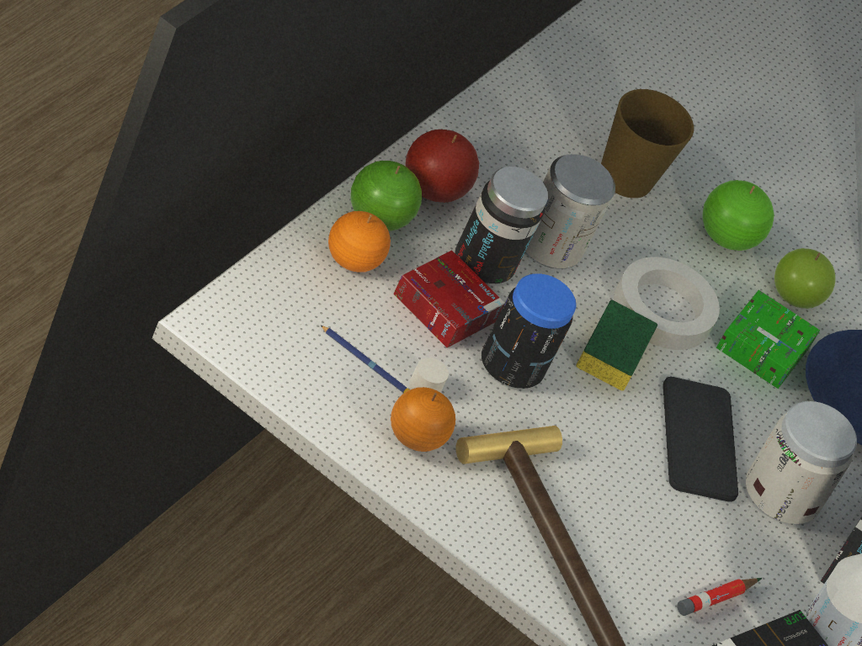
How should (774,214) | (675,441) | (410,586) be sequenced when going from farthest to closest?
(410,586), (774,214), (675,441)

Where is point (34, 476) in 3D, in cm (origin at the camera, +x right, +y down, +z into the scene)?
(-43.5, 16.9, 369.0)

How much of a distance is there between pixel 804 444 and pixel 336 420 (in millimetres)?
475

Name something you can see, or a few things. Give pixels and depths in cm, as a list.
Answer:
- jar (529, 330): 342.0 cm
- cylinder (429, 374): 342.2 cm

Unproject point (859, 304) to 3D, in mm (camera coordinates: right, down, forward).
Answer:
(478, -21, 3745)

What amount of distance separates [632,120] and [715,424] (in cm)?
40.1

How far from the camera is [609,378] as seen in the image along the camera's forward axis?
138.82 inches

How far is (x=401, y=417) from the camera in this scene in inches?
131.85

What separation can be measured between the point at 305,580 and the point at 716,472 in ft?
2.902

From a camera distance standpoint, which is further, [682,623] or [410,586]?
[410,586]

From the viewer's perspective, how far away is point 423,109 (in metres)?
4.033

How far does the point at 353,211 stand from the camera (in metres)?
3.513

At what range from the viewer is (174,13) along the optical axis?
3176mm

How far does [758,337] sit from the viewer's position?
360.8 centimetres

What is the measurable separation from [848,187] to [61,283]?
1124 mm

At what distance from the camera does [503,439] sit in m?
3.395

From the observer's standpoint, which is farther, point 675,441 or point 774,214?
point 774,214

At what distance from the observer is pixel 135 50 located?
4.781 m
